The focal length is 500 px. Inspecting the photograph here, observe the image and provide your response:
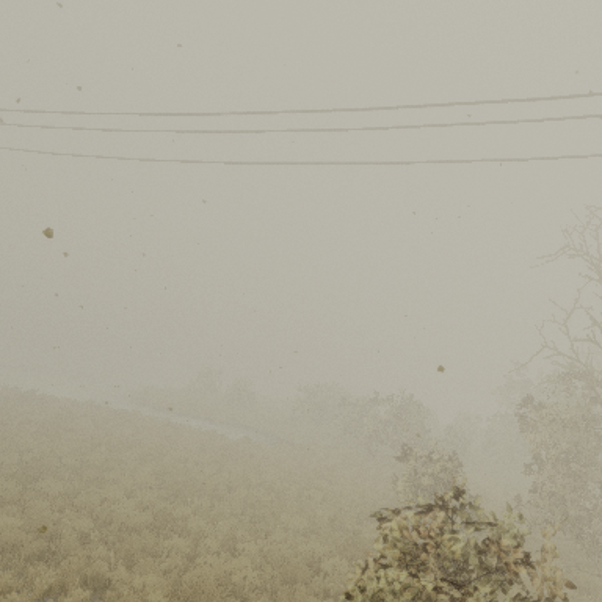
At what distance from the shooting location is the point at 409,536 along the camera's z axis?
6.37 meters

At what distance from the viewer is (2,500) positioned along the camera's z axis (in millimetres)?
11834

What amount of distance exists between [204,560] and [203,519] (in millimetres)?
1852

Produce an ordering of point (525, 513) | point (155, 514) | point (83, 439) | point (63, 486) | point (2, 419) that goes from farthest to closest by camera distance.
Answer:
point (2, 419), point (83, 439), point (525, 513), point (63, 486), point (155, 514)

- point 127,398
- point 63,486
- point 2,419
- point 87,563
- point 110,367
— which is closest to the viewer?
point 87,563

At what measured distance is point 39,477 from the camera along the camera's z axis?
558 inches

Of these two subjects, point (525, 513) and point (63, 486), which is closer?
point (63, 486)

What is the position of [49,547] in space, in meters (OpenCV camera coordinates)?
(-5.44, 5.42, 10.51)

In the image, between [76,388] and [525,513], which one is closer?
[525,513]

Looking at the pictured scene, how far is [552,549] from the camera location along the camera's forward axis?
5.60m

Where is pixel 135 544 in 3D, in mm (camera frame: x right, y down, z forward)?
(-3420, 5119, 10051)

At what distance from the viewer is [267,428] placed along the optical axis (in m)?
30.4

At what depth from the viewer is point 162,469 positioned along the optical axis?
1661cm

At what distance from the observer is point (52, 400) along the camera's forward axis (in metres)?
27.2

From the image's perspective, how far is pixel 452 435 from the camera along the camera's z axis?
27263 millimetres

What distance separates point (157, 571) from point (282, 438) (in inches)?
751

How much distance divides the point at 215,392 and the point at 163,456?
2495 centimetres

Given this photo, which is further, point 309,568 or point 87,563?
point 309,568

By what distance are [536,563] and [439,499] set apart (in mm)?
1428
